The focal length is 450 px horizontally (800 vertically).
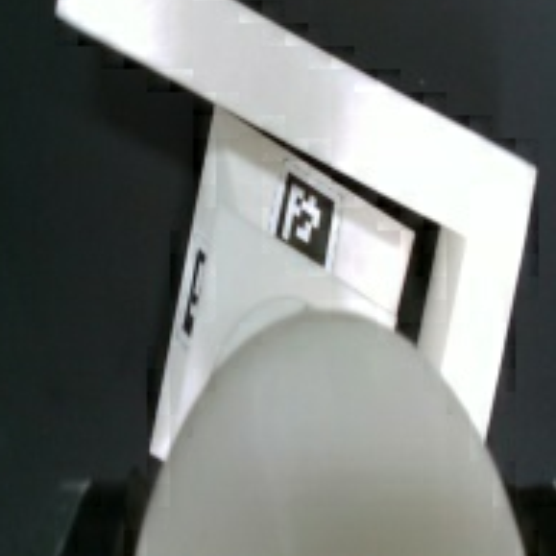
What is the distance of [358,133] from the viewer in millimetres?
155

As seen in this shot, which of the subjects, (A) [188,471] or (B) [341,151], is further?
(B) [341,151]

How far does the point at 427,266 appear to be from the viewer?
0.620 ft

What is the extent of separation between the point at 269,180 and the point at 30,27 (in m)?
0.107

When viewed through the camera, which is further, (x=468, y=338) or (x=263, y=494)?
(x=468, y=338)

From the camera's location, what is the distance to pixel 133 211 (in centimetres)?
19.3

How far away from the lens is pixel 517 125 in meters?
0.184

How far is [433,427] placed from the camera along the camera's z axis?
0.218 feet

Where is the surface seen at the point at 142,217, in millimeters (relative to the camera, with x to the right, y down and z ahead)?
(-57, -14, 193)

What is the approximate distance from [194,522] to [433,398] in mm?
36

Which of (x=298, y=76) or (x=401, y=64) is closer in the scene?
(x=298, y=76)

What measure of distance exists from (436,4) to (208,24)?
0.304 feet

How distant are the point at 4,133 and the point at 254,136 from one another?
0.107 meters

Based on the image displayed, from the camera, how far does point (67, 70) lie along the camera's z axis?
18.9cm

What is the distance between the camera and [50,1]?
0.614 ft

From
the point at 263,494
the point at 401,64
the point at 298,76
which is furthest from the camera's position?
the point at 401,64

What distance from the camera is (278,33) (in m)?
0.153

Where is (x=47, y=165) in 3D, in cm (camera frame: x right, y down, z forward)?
(-9.6, -2.6, 19.3)

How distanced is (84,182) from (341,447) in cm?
16.0

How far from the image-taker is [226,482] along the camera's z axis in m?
0.066

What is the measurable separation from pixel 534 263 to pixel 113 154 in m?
0.177

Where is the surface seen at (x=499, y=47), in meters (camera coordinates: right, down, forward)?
(0.090, -0.052, 0.182)

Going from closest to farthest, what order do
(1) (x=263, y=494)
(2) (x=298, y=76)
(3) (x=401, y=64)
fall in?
(1) (x=263, y=494), (2) (x=298, y=76), (3) (x=401, y=64)
